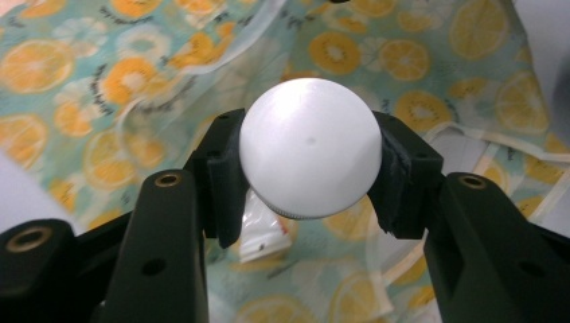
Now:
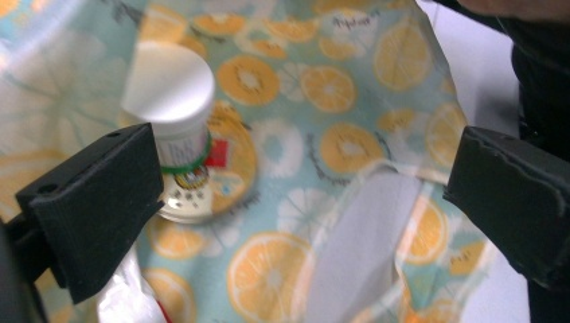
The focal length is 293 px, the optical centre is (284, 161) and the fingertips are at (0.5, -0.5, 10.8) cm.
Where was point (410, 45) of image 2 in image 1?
[488, 16]
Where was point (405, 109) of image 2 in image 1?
[477, 78]
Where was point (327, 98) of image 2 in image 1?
[402, 69]
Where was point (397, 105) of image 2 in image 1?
[469, 74]
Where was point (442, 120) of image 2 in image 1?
[514, 87]
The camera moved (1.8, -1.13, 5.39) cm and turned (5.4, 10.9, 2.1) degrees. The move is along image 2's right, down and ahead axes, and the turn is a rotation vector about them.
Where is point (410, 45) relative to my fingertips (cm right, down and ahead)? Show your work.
In image 1: (488, 16)
Lens distortion: small
With the camera's turn undone = (488, 16) rotated by (-5.4, -10.9, -2.1) degrees = (404, 56)
Disparity in y = 56 - 45 = 11 px
Pixels from centre = 56 - 161 = -105 px
Depth = (focal length · move down - pixels from centre · move ahead) / disparity = (293 · (-1.13) - (-105) · 5.39) / 11 = (-331.09 - (-565.95)) / 11 = 234.86 / 11 = 21.4 cm
Right of the camera ≈ 9.3 cm
Down from the camera ≈ -8.6 cm
From the fingertips = (right, down, depth) - fingertips = (9.3, -8.6, 21.4) - (0.5, -0.5, 10.8) = (8.8, -8.1, 10.6) cm
Between the fingers? no
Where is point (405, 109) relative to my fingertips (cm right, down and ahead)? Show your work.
In image 1: (477, 78)
Lens distortion: small
With the camera's turn undone = (477, 78) rotated by (-5.4, -10.9, -2.1) degrees = (400, 108)
Disparity in x = 400 - 405 = -5 px, too small to triangulate
Estimated depth ≈ 22.6 cm
Right of the camera = (x - centre x) · depth / focal length = (405 - 284) · 22.6 / 293 = 9.3 cm
Down from the camera = (y - centre y) · depth / focal length = (109 - 161) · 22.6 / 293 = -4.0 cm
From the fingertips = (right, down, depth) - fingertips = (9.3, -4.0, 22.6) - (0.5, -0.5, 10.8) = (8.8, -3.5, 11.8) cm
Between the fingers? no
